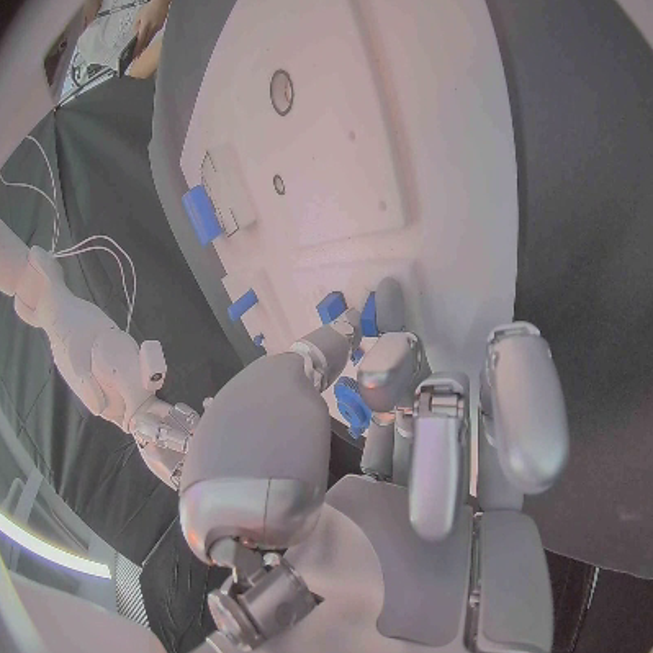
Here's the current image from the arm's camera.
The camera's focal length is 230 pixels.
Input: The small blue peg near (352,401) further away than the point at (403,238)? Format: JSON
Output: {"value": true}
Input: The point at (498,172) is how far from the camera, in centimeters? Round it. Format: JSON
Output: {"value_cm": 6}
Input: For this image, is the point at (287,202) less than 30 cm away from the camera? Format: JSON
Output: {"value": true}
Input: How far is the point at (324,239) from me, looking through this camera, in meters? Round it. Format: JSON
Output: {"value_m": 0.15}
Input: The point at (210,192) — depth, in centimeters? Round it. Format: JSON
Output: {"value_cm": 23}
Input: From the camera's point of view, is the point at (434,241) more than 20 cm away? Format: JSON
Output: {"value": false}
